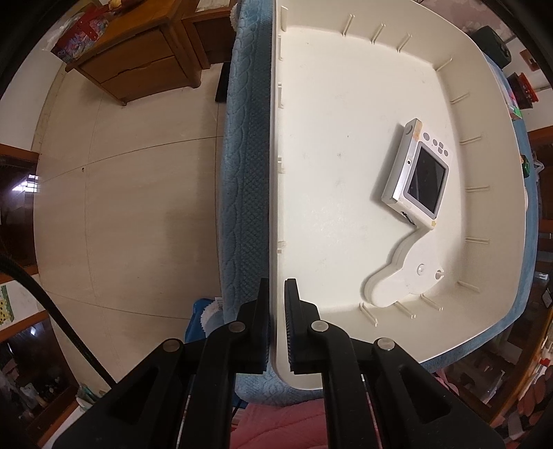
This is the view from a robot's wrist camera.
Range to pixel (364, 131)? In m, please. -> I'd say 0.166 m.
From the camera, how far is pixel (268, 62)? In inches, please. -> 6.3 in from the camera.
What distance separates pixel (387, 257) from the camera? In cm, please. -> Estimated at 17.4 cm.
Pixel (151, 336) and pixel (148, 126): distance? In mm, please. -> Estimated: 1047 mm.
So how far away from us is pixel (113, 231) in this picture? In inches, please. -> Close to 31.8 in.
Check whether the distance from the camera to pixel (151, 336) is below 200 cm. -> yes
